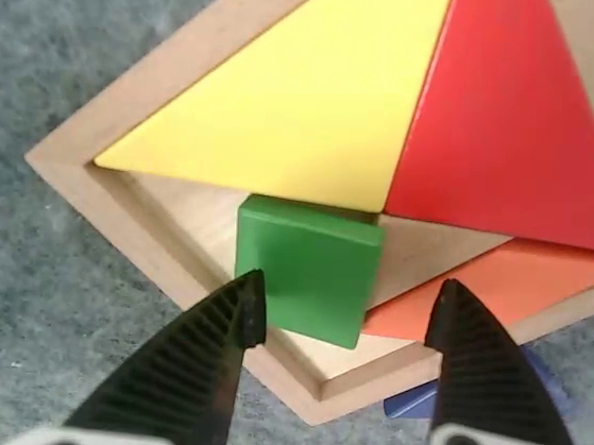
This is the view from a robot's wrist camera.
(1) distance from camera to the red triangle at (511,116)?
Solution: 10.7 cm or so.
(2) If I'm looking through this camera, how far away is the spot at (574,28)?
Solution: Looks like 9.5 cm.
(3) Find the depth of the green square at (307,270).
Solution: It's roughly 12.7 cm from the lens.
